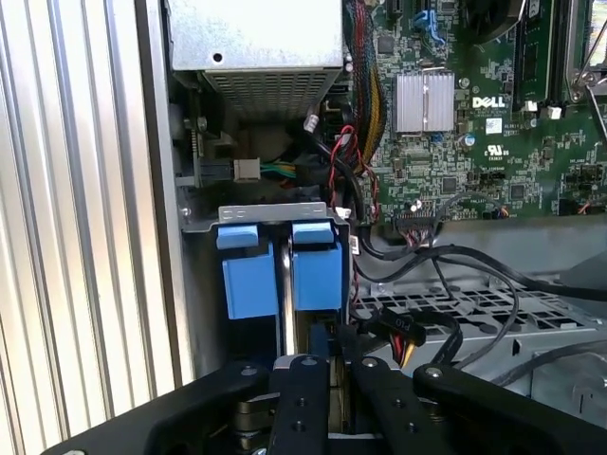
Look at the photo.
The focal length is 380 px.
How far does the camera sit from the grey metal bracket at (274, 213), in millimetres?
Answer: The grey metal bracket at (274, 213) sits about 156 millimetres away.
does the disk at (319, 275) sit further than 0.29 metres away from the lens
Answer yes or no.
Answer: no
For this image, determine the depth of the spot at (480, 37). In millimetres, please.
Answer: 253 millimetres.
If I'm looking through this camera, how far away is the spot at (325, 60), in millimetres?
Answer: About 139 millimetres.
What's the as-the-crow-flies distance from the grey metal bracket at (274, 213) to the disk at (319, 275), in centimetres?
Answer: Best guess: 3.3 centimetres.
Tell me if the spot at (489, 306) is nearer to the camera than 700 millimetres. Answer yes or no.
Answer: yes
